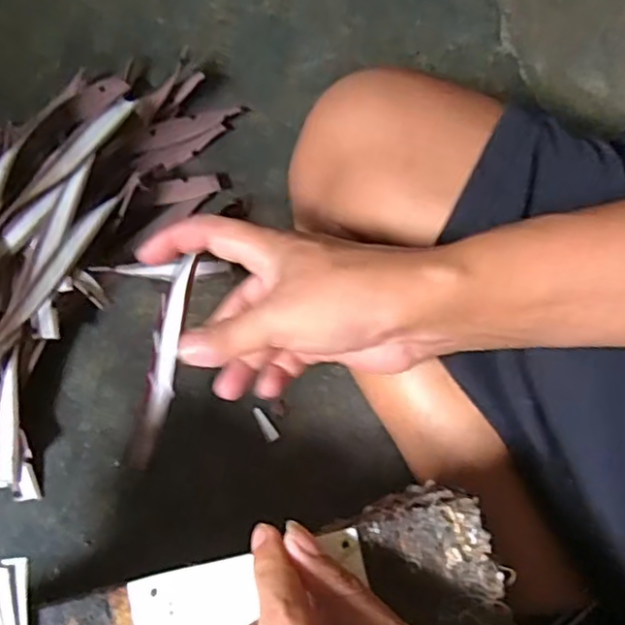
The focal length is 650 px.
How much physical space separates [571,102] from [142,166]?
369mm

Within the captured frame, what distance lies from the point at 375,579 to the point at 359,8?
512 millimetres

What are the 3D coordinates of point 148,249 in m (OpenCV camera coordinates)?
(-0.097, -0.036, 0.379)

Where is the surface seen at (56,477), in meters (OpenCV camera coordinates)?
(-0.182, 0.117, 0.430)

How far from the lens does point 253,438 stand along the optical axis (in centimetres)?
46.4

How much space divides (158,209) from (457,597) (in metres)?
0.359

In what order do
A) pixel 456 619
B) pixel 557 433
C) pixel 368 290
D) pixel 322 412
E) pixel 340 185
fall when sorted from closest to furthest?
1. pixel 456 619
2. pixel 368 290
3. pixel 557 433
4. pixel 340 185
5. pixel 322 412

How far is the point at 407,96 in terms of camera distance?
405 millimetres

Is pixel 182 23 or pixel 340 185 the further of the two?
pixel 182 23

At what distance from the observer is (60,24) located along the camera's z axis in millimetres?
583

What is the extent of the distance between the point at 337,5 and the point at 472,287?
0.403m

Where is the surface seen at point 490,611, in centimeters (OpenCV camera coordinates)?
(7.7, 13.0, 27.4)

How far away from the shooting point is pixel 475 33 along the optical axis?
62.7 centimetres

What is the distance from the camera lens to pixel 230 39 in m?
0.593

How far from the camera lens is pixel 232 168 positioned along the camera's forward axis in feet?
1.784

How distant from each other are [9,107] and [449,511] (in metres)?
0.484

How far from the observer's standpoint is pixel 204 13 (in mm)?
603

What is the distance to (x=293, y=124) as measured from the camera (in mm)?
569

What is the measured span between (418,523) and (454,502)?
0.067 feet

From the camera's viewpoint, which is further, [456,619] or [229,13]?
[229,13]

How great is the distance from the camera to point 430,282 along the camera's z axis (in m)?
0.306

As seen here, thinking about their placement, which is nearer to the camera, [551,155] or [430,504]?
[430,504]

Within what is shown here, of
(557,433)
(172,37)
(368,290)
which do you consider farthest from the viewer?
(172,37)
